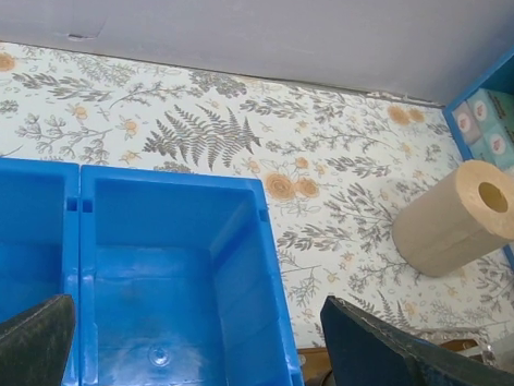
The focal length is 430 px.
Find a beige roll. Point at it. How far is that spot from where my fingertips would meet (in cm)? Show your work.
Where the fingertips would meet: pixel (198, 307), depth ≈ 14.9 cm
Beige roll: pixel (474, 213), depth ≈ 45.2 cm
Forward = object depth - fingertip depth = 45.2 - 14.9 = 30.3 cm
Right of the fingertips ≈ 29.1 cm
Down from the fingertips ≈ -6.4 cm
Straight-line distance = √(forward² + right² + down²) = √(30.3² + 29.1² + (-6.4)²) = 42.5 cm
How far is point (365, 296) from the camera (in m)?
0.495
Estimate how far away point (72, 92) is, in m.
0.492
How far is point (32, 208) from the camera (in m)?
0.342
